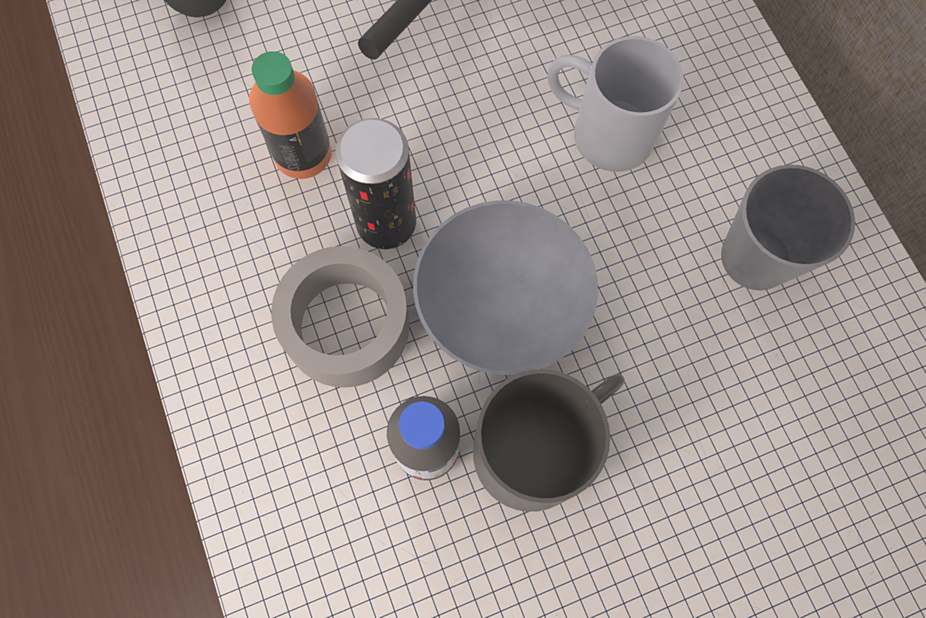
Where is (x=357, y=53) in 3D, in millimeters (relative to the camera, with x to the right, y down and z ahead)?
(-100, -243, 744)

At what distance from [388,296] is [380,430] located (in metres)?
0.110

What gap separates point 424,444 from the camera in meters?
0.517

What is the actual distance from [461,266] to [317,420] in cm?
17.5

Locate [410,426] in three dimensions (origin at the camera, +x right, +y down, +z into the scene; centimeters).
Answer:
(-3.5, 7.8, 52.1)

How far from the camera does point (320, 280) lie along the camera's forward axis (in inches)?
25.56

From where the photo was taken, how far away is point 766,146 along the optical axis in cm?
72.0

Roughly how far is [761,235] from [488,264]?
24.2 cm

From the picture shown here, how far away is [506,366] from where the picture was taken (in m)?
0.625

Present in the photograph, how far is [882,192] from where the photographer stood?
2.720 feet

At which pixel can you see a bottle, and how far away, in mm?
(424,437), 519 mm

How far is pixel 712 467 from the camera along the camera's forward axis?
2.068ft

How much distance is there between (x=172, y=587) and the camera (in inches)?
48.15

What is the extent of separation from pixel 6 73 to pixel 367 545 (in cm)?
135.6

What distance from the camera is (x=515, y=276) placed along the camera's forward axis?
2.209 feet

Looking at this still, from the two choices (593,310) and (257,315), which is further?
(257,315)

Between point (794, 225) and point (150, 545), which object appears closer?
point (794, 225)

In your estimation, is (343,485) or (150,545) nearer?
(343,485)
